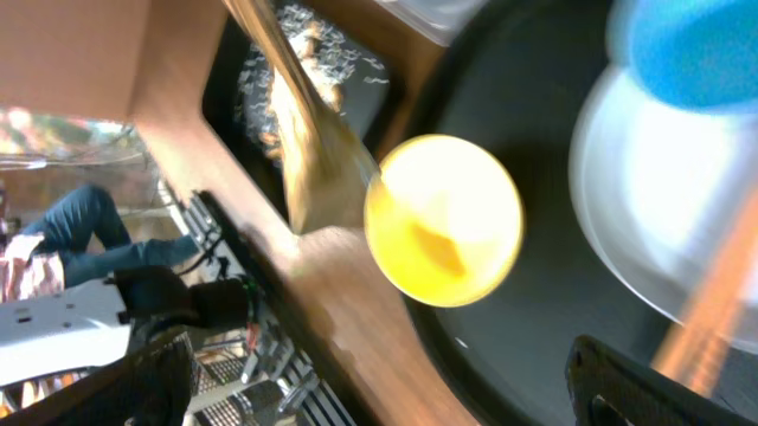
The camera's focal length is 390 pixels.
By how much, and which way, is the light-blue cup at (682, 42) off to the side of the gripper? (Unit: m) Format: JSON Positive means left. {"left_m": -0.135}
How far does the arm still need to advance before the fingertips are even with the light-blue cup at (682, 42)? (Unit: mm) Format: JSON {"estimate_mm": 113}
